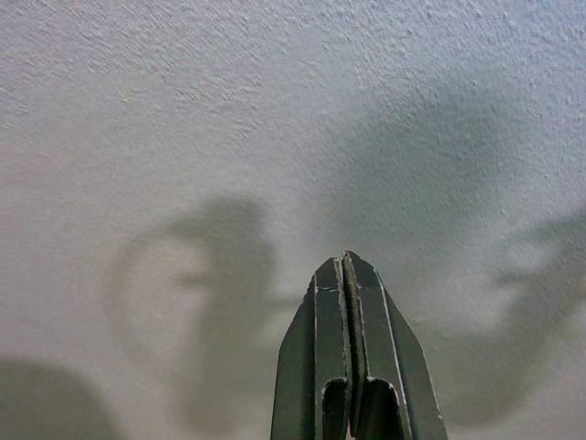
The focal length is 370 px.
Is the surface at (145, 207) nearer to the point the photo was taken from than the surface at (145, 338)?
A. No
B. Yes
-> B
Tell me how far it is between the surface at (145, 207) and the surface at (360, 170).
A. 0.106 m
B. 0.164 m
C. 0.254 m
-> B
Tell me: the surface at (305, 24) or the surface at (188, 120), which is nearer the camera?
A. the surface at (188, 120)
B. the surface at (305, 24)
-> B
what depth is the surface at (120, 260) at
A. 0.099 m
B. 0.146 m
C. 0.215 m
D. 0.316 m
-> D
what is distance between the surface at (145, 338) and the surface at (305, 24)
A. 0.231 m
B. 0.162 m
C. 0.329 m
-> C
